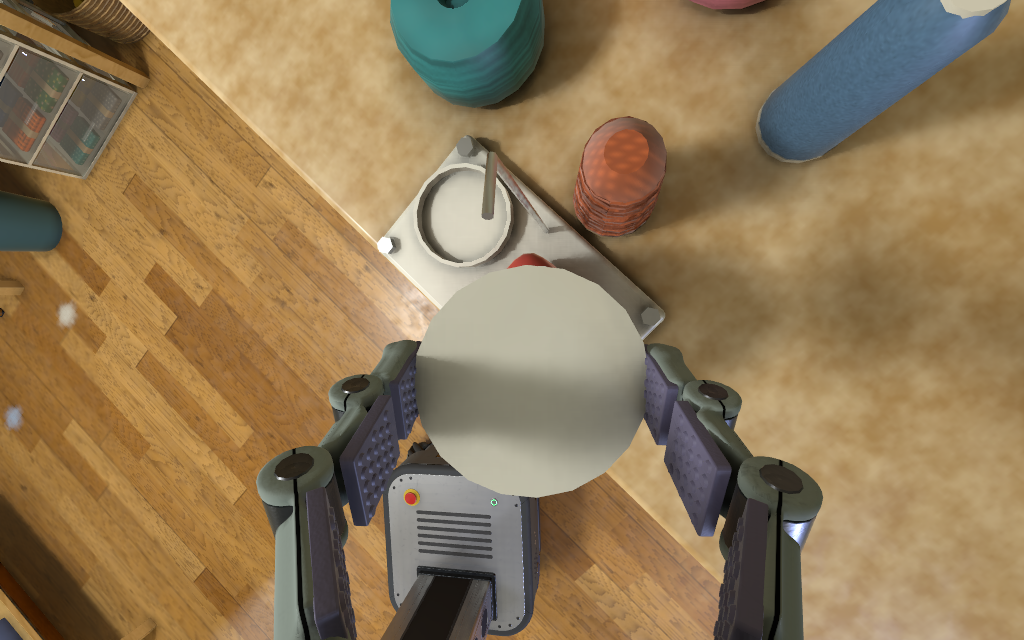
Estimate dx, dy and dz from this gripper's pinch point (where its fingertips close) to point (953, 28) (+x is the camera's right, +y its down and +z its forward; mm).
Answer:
(167, -137, 21)

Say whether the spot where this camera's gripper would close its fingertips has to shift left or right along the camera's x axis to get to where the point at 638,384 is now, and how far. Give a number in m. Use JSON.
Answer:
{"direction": "right", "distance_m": 0.036}

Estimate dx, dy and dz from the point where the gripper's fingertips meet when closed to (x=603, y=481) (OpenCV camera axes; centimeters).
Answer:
(27.7, 47.7, 111.4)

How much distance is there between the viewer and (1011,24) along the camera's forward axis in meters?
0.258

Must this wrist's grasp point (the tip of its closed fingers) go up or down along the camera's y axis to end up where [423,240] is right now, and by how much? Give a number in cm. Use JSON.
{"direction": "up", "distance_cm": 8.5}

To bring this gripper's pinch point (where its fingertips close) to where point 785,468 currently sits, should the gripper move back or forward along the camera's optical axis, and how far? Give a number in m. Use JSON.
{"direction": "back", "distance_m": 0.052}

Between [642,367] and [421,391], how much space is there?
0.246ft

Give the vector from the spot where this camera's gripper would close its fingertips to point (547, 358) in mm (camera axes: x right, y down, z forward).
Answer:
(6, -10, -2)

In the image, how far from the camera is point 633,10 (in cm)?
29.8

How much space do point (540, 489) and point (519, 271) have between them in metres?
0.075

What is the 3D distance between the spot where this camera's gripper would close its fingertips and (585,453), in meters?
0.030

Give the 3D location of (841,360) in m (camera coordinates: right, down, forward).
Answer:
(0.236, 0.029, 0.290)

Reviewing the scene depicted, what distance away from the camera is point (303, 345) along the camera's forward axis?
1.414 meters

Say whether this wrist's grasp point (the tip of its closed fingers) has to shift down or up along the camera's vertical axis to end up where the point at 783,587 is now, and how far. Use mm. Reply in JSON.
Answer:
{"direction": "down", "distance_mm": 23}

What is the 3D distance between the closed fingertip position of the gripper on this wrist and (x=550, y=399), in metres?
0.008

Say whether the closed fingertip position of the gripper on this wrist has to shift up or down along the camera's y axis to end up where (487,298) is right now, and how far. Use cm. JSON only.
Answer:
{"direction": "up", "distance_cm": 3.0}

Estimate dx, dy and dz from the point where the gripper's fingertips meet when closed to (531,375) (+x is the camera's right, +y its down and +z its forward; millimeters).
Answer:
(0, -4, -2)

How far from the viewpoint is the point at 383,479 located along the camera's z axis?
11.0cm

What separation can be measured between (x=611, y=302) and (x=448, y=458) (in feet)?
0.251

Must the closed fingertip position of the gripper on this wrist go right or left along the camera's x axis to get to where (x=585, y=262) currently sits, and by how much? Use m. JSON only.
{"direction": "right", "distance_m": 0.049}
